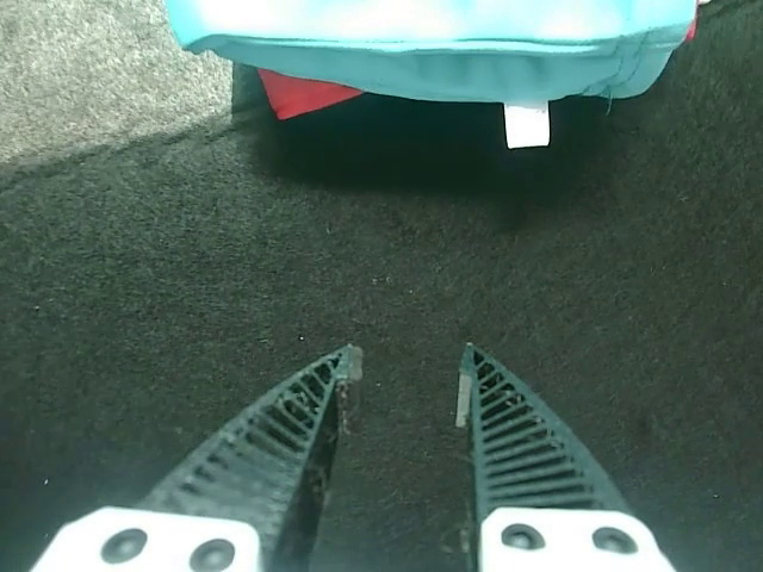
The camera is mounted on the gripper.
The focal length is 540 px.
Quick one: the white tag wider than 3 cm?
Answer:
No.
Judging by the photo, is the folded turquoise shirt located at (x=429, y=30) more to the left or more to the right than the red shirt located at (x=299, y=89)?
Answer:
Right.
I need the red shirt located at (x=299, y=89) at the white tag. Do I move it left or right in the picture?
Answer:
Right.
